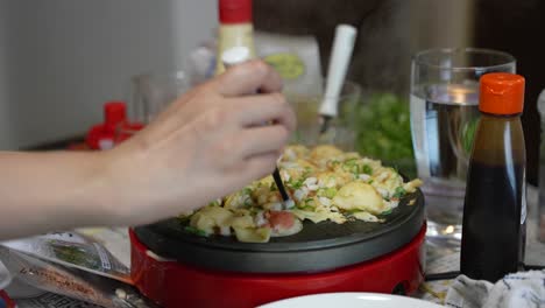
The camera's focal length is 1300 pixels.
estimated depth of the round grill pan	40.1 inches.
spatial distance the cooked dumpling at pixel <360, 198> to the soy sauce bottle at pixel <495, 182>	4.5 inches.
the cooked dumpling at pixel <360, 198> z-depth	43.0 inches.
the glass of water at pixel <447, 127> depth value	49.6 inches.
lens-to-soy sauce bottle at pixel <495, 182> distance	41.7 inches.
